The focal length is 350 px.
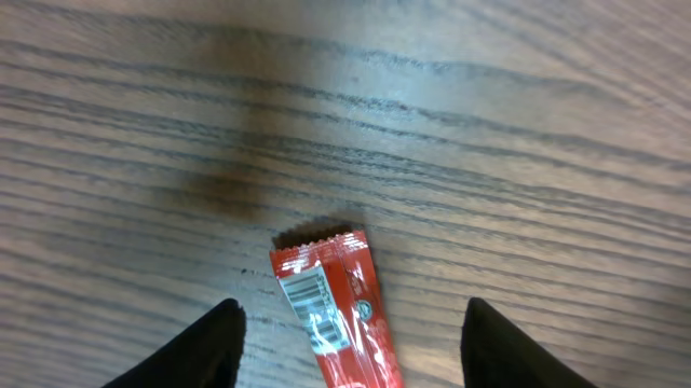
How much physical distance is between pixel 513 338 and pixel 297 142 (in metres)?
0.084

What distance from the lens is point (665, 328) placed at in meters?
0.161

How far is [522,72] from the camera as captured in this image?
0.124 m

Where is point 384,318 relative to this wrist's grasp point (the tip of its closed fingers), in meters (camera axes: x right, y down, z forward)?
(0.016, 0.015, 0.042)

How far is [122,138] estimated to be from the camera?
0.111 meters

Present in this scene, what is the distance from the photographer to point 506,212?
13.6 cm

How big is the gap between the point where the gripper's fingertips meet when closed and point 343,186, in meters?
0.047

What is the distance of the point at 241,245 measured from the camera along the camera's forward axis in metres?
0.124

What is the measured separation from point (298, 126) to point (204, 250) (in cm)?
5.4

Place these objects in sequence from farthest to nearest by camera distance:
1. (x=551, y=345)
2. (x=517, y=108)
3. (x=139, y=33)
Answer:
(x=551, y=345)
(x=517, y=108)
(x=139, y=33)

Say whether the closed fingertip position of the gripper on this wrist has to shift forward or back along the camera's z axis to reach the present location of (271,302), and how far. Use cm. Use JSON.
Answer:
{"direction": "forward", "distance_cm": 3.5}

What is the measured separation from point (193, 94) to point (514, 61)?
0.358 feet

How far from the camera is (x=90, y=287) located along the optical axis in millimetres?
120

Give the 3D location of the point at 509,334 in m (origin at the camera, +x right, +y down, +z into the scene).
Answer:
(0.033, 0.029, 0.072)

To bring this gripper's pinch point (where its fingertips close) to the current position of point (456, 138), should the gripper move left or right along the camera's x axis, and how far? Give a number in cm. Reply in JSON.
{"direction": "right", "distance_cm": 4.0}

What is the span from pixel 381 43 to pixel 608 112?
0.301ft

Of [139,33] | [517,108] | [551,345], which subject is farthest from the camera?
[551,345]

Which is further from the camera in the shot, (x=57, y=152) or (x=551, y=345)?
(x=551, y=345)

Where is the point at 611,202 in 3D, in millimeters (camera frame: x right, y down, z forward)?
(108, 3, 141)

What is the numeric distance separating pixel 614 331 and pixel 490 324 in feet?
0.413

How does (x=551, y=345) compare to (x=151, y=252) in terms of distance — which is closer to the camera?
(x=151, y=252)

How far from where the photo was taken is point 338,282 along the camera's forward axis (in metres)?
0.125

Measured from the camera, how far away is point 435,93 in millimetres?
121

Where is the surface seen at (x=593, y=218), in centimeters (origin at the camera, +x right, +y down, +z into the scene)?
(10.1, 1.0, 14.2)

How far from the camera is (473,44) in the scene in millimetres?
119
